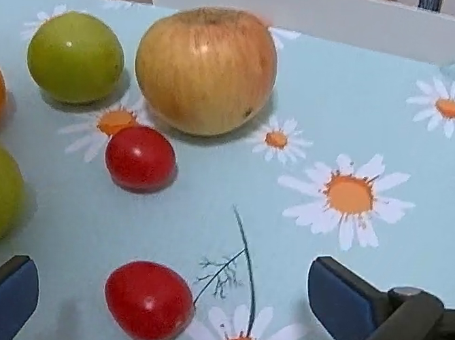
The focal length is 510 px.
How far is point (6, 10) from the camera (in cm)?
40.6
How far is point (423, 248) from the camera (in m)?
0.212
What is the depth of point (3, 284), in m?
0.113
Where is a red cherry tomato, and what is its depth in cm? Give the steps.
Pixel: (149, 300)
Opposite edges: (122, 266), (178, 335)
Apparent span = sqrt((178 - 122)**2 + (335 - 266)**2) = 89 px
Physical span ~ 3.4 cm
Distance = focal length * physical span / apparent span = 510 * 3.4 / 89 = 19.5 cm
